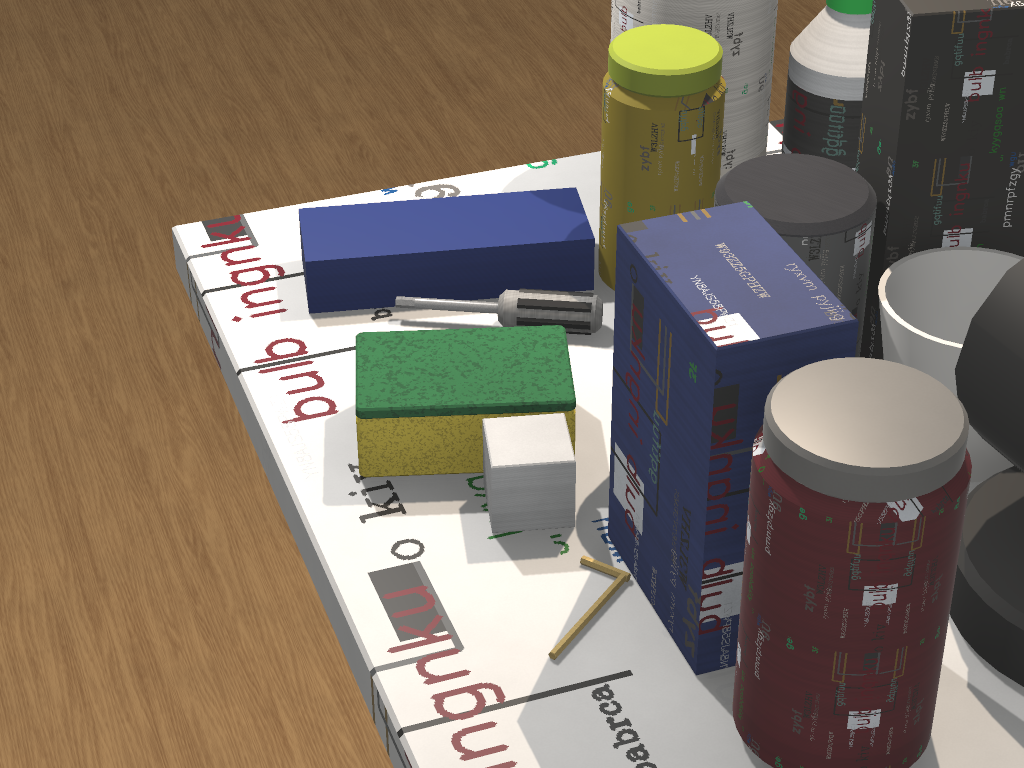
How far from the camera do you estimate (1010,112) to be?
3.014 ft

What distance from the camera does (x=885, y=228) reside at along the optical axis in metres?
0.946

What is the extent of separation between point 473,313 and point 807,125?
21.0 cm

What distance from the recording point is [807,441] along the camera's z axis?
0.700 meters

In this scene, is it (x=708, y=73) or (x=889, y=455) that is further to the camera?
(x=708, y=73)

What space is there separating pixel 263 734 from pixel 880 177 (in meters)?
0.941

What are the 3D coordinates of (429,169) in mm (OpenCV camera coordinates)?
(-103, -267, 2532)

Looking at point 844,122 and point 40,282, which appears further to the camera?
point 40,282

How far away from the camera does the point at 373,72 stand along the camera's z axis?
9.054 feet

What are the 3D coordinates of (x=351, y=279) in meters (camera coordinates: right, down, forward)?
(-0.082, -0.054, 1.044)

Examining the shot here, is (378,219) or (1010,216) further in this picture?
(378,219)

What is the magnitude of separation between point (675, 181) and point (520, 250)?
0.092 meters

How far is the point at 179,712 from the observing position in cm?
173.5

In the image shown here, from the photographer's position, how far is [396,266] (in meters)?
1.044

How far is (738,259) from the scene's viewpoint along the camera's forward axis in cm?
78.6

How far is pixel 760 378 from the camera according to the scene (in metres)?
0.749

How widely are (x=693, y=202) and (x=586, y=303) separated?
7.4 cm
